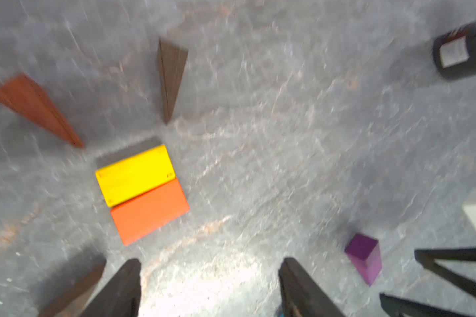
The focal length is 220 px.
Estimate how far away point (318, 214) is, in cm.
25.4
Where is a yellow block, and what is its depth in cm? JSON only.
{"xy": [125, 179], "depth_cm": 18.4}
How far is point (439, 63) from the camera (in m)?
0.317
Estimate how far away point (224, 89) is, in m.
0.228
